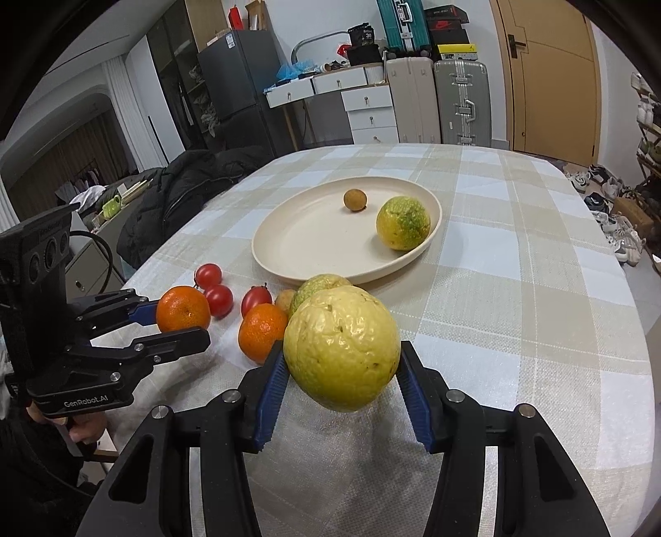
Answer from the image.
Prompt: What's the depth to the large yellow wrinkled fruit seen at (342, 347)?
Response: 95 millimeters.

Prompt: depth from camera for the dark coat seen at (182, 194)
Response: 683 millimeters.

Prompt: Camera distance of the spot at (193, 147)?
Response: 2371 millimeters.

